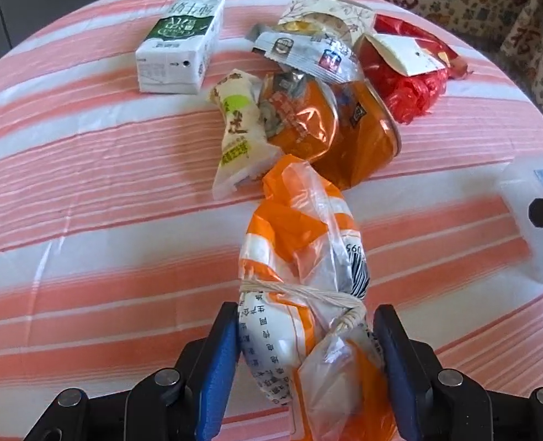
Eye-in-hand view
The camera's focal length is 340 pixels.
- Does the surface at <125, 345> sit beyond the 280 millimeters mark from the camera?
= no
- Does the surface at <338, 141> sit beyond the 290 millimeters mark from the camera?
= no
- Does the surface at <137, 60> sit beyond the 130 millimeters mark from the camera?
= yes
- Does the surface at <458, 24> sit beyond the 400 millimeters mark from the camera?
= yes
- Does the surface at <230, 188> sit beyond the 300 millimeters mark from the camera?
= no
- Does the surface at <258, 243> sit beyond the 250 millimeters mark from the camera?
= no
